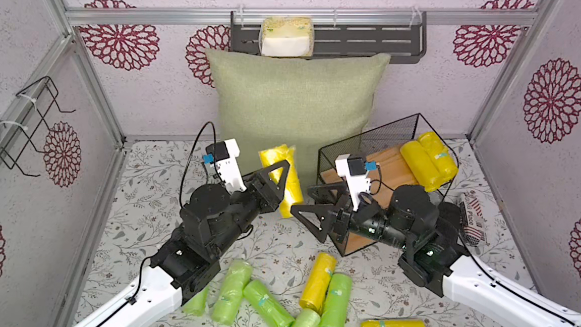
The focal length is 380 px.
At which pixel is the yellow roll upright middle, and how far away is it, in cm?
(321, 267), 90.9 cm
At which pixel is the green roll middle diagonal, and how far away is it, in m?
(264, 302), 0.844 m
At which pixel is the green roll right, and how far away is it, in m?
(337, 295), 0.863 m
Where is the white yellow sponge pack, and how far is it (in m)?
(280, 37), 0.921 m
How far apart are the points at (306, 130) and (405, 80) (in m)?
0.42
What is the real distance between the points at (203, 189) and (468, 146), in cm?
100.0
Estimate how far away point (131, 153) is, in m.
1.21
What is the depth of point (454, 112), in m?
1.22
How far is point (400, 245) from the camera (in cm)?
61.6
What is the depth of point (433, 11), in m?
0.94
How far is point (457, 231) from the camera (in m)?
0.98
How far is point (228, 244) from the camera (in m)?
0.59
